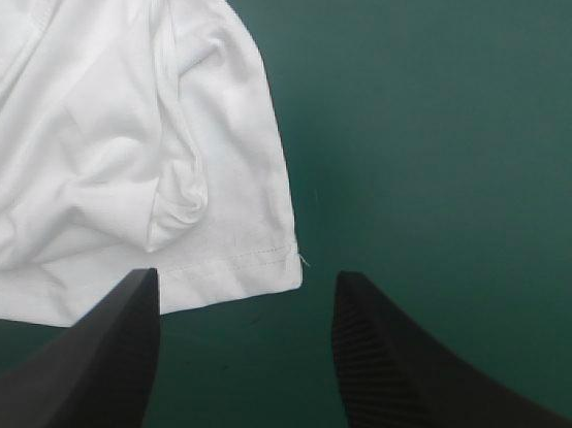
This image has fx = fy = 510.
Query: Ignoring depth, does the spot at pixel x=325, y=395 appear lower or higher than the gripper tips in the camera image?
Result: lower
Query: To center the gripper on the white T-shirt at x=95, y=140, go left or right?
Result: left
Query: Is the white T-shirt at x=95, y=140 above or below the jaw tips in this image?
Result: above
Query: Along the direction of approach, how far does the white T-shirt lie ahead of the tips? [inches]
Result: 5.2 in
